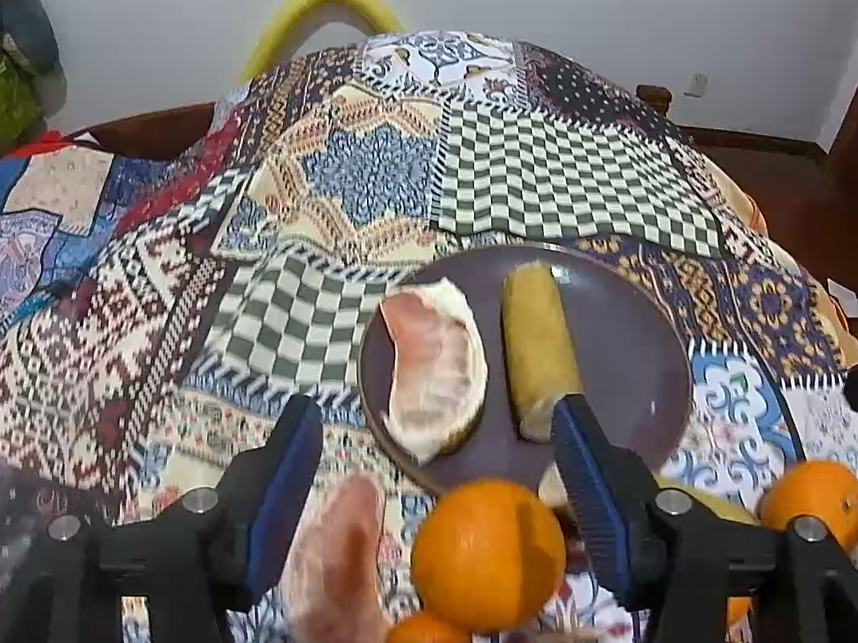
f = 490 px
> Which side of the image has the dark purple plate seen at [639, 357] in it, left or right?
Options: right | left
right
> To tow the dark purple plate seen at [639, 357] toward the nearer side edge of the picture, do you pull it right?
Options: yes | no
yes
